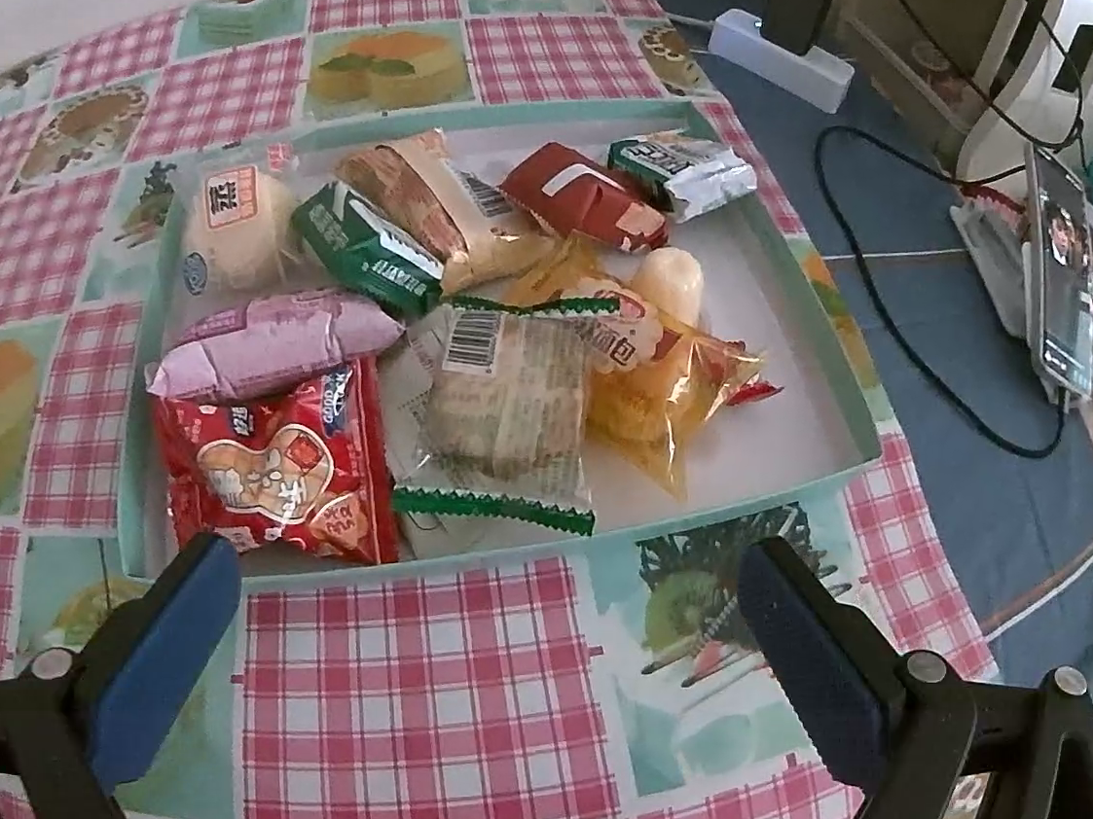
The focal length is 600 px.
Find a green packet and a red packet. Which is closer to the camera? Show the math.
Green packet: pixel (367, 251), depth: about 20.9 cm
Red packet: pixel (279, 465), depth: about 18.2 cm
Compare the depths: 18.2 < 20.9
Closer: red packet
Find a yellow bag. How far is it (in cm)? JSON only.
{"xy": [659, 416], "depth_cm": 19.4}
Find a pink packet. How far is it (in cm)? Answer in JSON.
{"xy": [279, 338], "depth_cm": 20.3}
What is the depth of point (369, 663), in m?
0.185
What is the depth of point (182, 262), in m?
0.240
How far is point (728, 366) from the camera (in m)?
0.207
